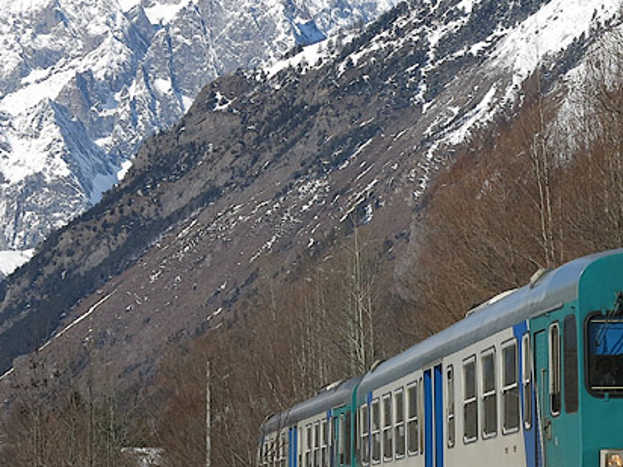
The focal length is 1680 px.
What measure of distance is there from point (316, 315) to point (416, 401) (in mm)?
55580

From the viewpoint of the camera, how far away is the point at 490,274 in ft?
159

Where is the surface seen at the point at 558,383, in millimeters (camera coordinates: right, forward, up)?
(2245, 15132, -1360)

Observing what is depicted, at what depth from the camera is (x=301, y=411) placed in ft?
110

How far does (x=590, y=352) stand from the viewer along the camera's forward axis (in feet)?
48.2

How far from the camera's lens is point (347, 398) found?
91.3 feet

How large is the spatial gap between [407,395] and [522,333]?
20.5 feet

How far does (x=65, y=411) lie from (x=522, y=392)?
2479 centimetres

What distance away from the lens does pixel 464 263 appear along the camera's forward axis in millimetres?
51819

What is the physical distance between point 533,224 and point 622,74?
8930mm

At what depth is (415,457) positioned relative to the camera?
22.1 meters

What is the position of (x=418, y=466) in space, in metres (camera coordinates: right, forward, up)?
(1.40, 21.93, -3.06)

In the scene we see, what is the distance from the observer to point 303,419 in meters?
33.2

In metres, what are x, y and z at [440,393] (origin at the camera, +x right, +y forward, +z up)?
(1.59, 20.48, -1.97)

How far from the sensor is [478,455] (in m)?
18.4

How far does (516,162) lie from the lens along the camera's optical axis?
185ft
